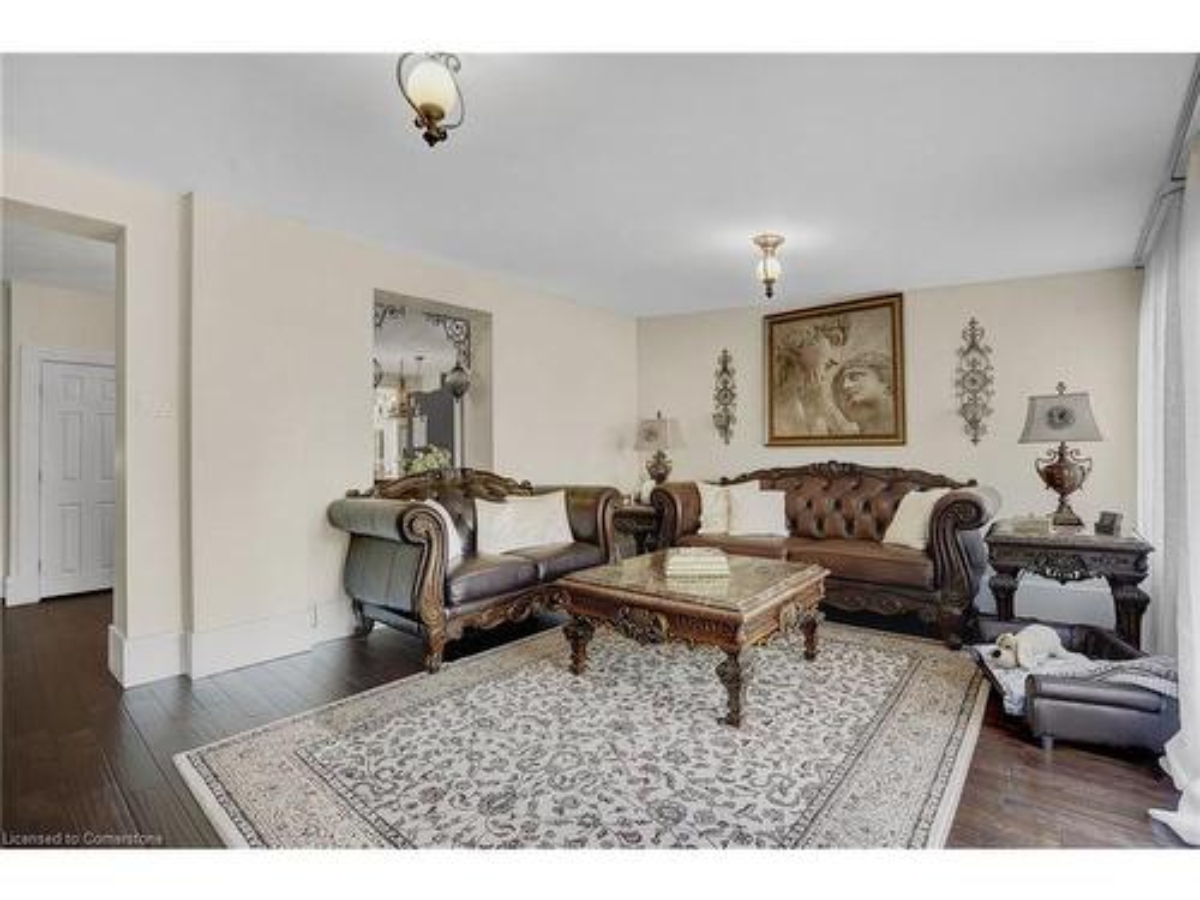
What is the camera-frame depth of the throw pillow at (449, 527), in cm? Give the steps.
Edges: (428, 499), (454, 566)
Real size across the line of sight: about 44.5 cm
Apparent size = sqrt((454 - 428)^2 + (566 - 499)^2) = 72 px
Focal length: about 600 px
Depth = focal length * real size / apparent size = 600 * 44.5 / 72 = 370.8 cm
